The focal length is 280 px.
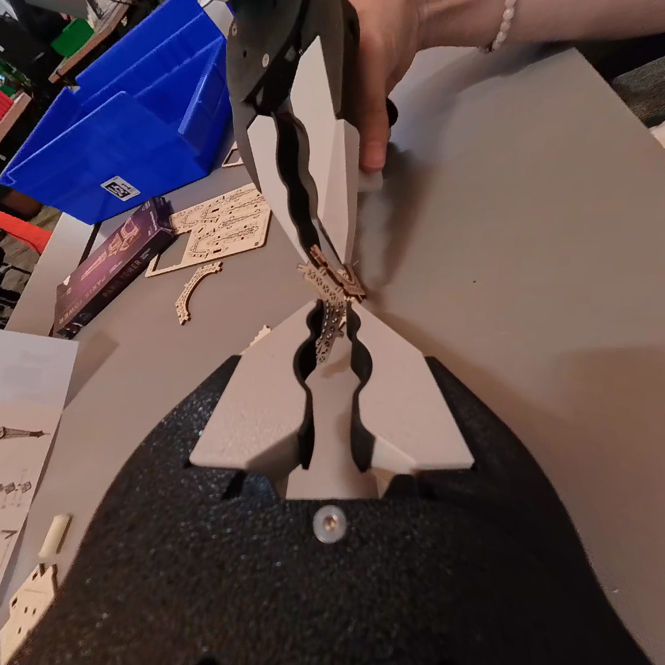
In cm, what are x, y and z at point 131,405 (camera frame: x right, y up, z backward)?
(-17.6, -6.4, -24.5)

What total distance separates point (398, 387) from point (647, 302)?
0.132 m

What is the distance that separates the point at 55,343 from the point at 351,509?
1.072 ft

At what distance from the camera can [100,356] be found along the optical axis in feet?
0.970

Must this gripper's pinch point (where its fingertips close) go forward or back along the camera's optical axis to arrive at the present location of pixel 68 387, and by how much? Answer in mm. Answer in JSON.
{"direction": "forward", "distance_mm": 126}

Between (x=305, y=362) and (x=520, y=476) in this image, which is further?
(x=305, y=362)

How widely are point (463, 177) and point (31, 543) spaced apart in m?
0.440

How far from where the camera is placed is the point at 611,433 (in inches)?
4.50

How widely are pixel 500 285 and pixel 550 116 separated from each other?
12.7 centimetres

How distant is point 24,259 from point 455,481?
439.7 centimetres

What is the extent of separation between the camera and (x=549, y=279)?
146mm

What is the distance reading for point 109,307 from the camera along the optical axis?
0.329 metres

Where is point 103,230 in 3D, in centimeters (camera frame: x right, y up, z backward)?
(-35.2, 15.7, -42.9)

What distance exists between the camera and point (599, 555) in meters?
0.103

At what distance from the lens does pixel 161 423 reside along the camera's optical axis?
0.238 ft

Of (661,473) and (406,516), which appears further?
(661,473)

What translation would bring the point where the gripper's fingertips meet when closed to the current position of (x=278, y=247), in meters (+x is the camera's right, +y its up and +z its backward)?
(-0.047, 0.060, -0.092)

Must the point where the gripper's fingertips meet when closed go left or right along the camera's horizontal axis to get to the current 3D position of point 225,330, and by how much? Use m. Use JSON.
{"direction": "left", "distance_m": 0.089}

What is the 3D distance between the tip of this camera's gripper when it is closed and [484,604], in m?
0.126

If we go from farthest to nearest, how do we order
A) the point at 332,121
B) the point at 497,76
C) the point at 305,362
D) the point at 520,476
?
the point at 497,76 > the point at 332,121 > the point at 305,362 > the point at 520,476

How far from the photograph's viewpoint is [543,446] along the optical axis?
121 mm

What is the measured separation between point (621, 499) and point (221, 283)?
28.3cm

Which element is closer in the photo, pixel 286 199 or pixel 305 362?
pixel 305 362

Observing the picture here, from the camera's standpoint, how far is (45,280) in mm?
449

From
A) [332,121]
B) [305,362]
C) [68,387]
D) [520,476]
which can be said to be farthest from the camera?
[68,387]

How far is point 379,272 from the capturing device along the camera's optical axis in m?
0.191

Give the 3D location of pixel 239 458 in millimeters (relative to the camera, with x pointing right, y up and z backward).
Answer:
(-22, -29, -65)
